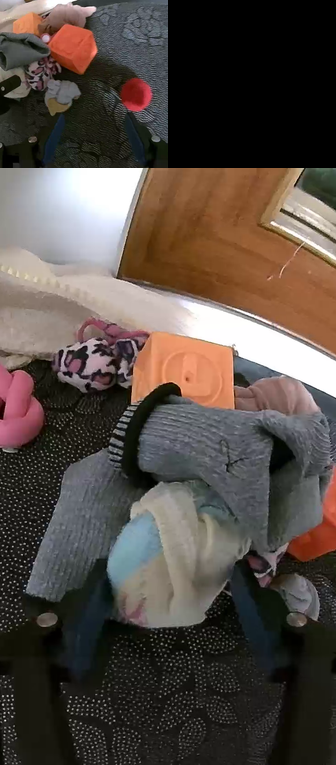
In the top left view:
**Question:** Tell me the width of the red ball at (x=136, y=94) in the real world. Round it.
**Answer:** 0.04m.

